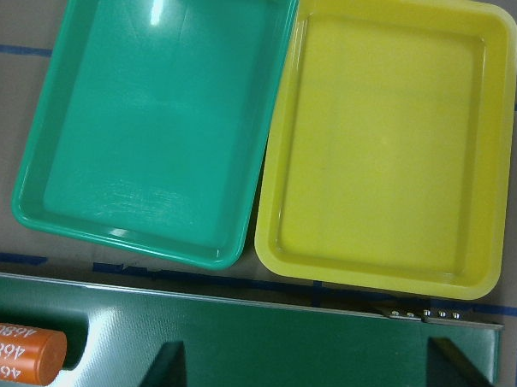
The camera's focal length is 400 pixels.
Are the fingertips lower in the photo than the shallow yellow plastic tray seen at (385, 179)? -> Yep.
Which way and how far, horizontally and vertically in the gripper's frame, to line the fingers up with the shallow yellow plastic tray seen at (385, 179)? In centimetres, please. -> Aligning the claw with the shallow yellow plastic tray seen at (385, 179) in gripper coordinates takes 11.3 cm to the right and 5.4 cm up.
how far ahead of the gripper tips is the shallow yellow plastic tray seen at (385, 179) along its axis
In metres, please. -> Approx. 0.298 m.
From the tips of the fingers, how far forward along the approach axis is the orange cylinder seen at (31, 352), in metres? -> Estimated 0.168 m.
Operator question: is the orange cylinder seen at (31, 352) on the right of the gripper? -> Nope.
